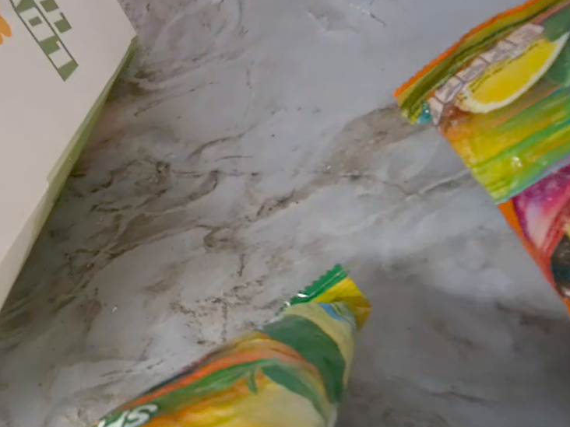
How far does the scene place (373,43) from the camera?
27.8 cm

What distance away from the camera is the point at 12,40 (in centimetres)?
20.0

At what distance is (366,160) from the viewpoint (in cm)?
24.7

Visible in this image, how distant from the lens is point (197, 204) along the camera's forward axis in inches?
10.59

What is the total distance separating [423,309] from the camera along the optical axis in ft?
0.672

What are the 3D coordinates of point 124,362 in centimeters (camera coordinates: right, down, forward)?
(-7.5, 6.7, 23.8)

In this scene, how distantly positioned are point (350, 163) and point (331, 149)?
13 millimetres

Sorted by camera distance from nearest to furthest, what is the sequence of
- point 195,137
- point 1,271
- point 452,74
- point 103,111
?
point 1,271 → point 452,74 → point 195,137 → point 103,111

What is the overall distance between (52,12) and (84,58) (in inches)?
1.00

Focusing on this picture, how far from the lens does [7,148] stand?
0.561 ft

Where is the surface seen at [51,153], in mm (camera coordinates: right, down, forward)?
(-93, -24, 198)

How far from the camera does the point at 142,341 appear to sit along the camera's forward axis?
240mm

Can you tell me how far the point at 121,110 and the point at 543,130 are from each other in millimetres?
229

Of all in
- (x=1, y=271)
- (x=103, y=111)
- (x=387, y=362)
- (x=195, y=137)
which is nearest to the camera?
(x=1, y=271)

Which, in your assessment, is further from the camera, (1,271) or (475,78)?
(475,78)

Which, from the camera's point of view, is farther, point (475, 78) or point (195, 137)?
point (195, 137)

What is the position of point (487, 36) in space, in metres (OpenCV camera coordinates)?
(0.064, -0.056, 0.223)

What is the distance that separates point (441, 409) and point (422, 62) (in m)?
0.141

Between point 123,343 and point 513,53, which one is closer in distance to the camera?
point 513,53

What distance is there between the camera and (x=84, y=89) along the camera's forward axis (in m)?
0.245

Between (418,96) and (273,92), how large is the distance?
0.083 metres

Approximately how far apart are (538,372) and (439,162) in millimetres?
83

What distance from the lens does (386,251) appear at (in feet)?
0.727
